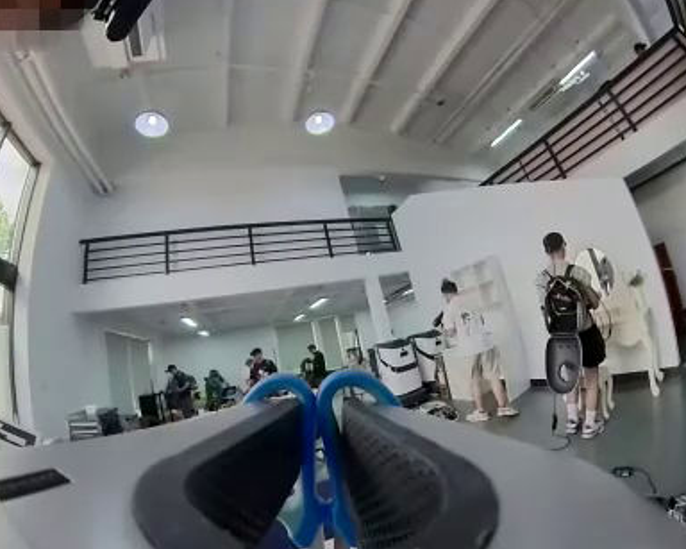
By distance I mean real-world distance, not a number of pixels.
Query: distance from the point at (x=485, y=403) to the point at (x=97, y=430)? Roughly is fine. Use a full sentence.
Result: The distance of the point at (x=485, y=403) from the point at (x=97, y=430) is about 4.8 m.
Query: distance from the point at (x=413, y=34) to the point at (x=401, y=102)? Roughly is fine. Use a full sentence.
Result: The distance of the point at (x=413, y=34) from the point at (x=401, y=102) is about 1.8 m.
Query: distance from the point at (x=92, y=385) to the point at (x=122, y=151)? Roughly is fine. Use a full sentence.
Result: The distance of the point at (x=92, y=385) from the point at (x=122, y=151) is about 4.6 m.
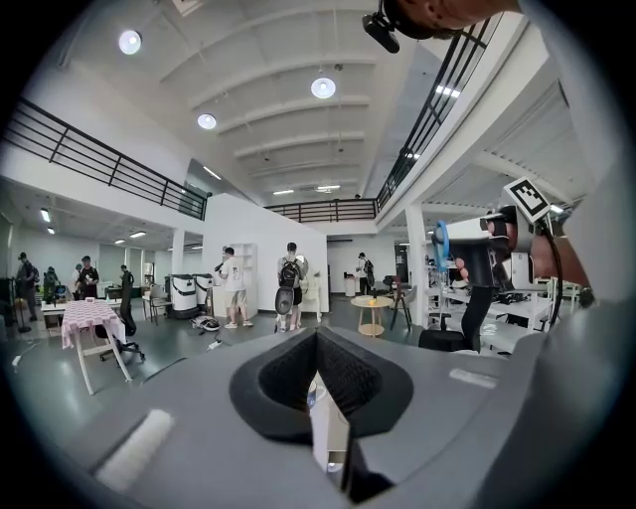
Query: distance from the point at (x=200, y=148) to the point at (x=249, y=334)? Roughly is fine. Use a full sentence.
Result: The distance of the point at (x=200, y=148) from the point at (x=249, y=334) is about 5.9 m.
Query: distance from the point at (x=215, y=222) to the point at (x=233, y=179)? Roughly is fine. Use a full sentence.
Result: The distance of the point at (x=215, y=222) from the point at (x=233, y=179) is about 2.8 m.
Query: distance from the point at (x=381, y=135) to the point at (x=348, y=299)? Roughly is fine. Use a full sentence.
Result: The distance of the point at (x=381, y=135) from the point at (x=348, y=299) is about 5.5 m.
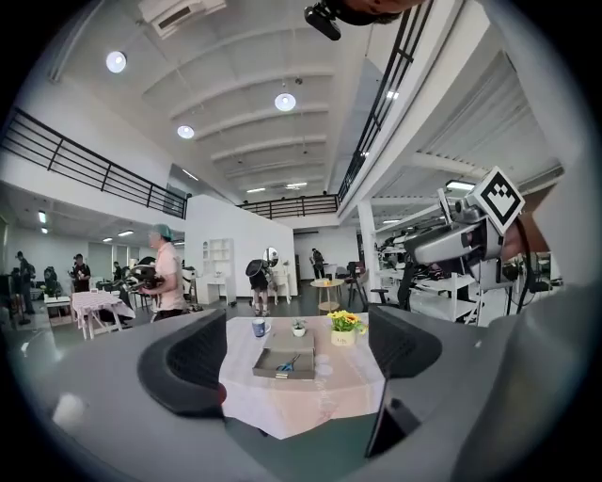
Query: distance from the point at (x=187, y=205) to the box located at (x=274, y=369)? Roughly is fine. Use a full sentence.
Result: The distance of the point at (x=187, y=205) from the box located at (x=274, y=369) is about 6.0 m.
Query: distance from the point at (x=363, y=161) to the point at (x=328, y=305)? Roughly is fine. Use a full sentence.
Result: The distance of the point at (x=363, y=161) from the point at (x=328, y=305) is about 3.5 m.
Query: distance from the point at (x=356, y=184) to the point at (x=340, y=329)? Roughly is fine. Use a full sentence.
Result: The distance of the point at (x=356, y=184) from the point at (x=340, y=329) is about 3.1 m.
